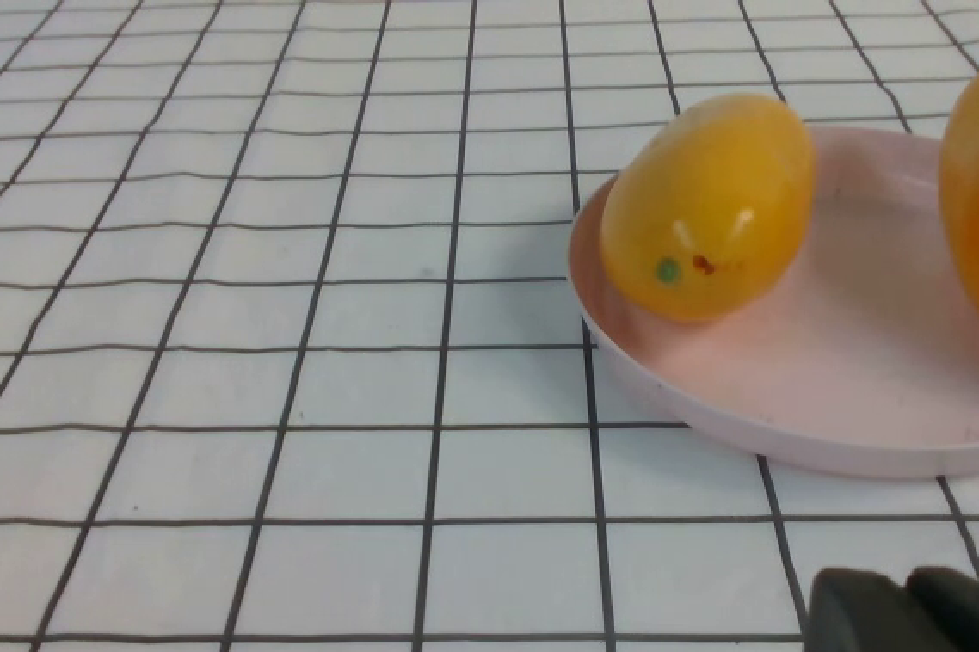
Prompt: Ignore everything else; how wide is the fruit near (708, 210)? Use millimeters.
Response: 58 millimeters

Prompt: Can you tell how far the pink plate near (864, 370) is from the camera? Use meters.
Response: 0.327 meters

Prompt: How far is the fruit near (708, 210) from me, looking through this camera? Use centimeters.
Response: 29.9 centimeters

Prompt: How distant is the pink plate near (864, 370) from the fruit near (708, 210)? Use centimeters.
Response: 7.6 centimeters

